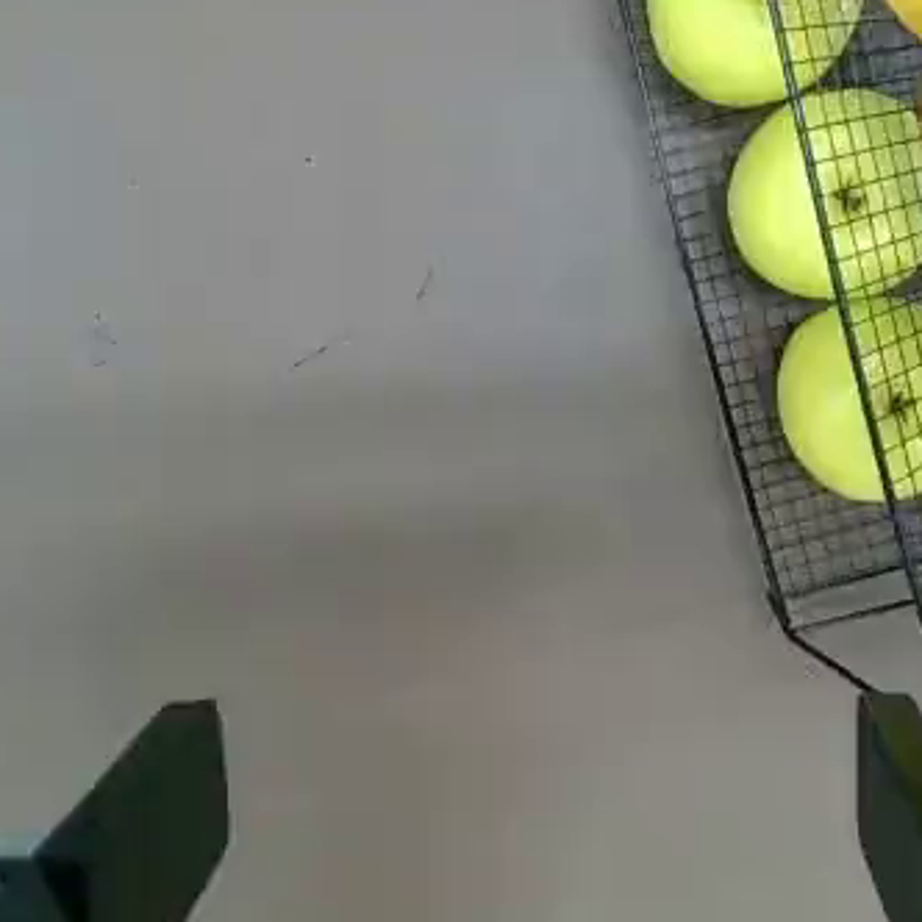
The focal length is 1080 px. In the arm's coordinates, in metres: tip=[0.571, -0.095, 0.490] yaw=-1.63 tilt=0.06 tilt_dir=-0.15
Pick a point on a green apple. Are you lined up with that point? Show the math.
Green apple: pixel (712, 31)
Spot straight below the gripper: (593, 371)
Offset right in the picture ≈ 0.061 m
Offset up in the picture ≈ 0.178 m
Picture right, in the arm's axes = (cos(yaw), sin(yaw)) = (cos(-1.63), sin(-1.63)) = (-0.059, -0.998)
Picture up, in the arm's axes = (-sin(yaw), cos(yaw)) = (0.998, -0.059)
Move = offset right × picture right + offset up × picture up = 0.061 × (-0.059, -0.998) + 0.178 × (0.998, -0.059) = (0.174, -0.071) m
New position = tip + move = (0.571, -0.095) + (0.174, -0.071) = (0.745, -0.166) m
Distance to move = √(0.174² + (-0.071)²) = 0.188 m
Lined up (within 0.02 m)? 0.188 ≥ 0.02, so no
